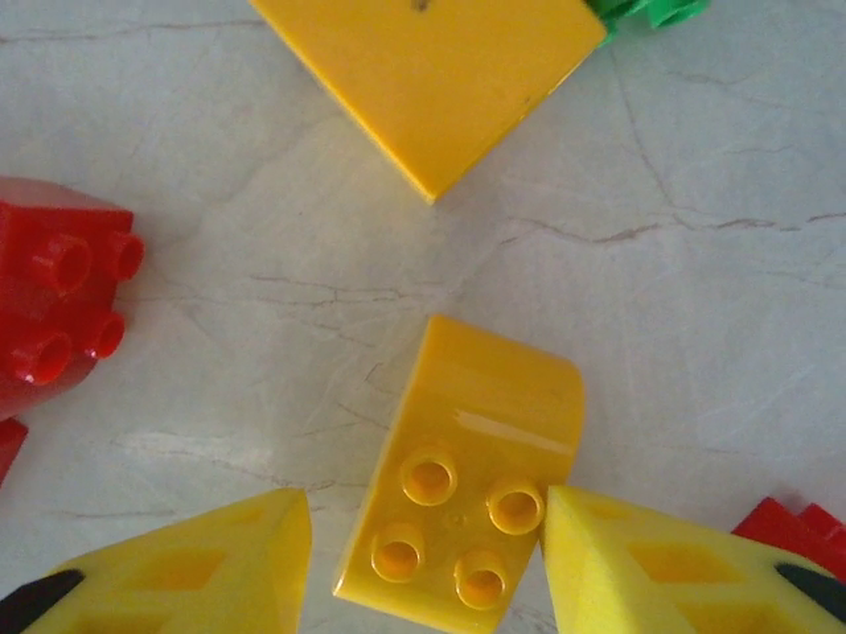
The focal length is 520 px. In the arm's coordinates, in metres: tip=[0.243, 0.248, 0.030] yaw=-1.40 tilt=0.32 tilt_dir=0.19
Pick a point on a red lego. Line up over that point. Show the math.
Red lego: at (69, 245)
Going straight down, the gripper lands at: (425, 514)
Offset right in the image ≈ -0.056 m
Offset up in the image ≈ 0.048 m
Image right, in the arm's axes = (cos(yaw), sin(yaw)) = (cos(-1.40), sin(-1.40)) = (0.170, -0.985)
Image up, in the arm's axes = (-sin(yaw), cos(yaw)) = (0.985, 0.170)
Move = offset right × image right + offset up × image up = -0.056 × (0.170, -0.985) + 0.048 × (0.985, 0.170) = (0.038, 0.063) m
New position = tip + move = (0.243, 0.248) + (0.038, 0.063) = (0.281, 0.311) m
Distance to move = √(0.038² + 0.063²) = 0.074 m
Lined up to begin with (within 0.02 m)? 0.074 ≥ 0.02, so no
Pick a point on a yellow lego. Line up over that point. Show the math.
Yellow lego: at (485, 432)
Going straight down, the gripper lands at: (425, 514)
Offset right in the image ≈ 0.011 m
Offset up in the image ≈ 0.014 m
Image right, in the arm's axes = (cos(yaw), sin(yaw)) = (cos(-1.40), sin(-1.40)) = (0.170, -0.985)
Image up, in the arm's axes = (-sin(yaw), cos(yaw)) = (0.985, 0.170)
Move = offset right × image right + offset up × image up = 0.011 × (0.170, -0.985) + 0.014 × (0.985, 0.170) = (0.016, -0.008) m
New position = tip + move = (0.243, 0.248) + (0.016, -0.008) = (0.259, 0.240) m
Distance to move = √(0.016² + (-0.008)²) = 0.018 m
Lined up to begin with (within 0.02 m)? 0.018 < 0.02, so yes
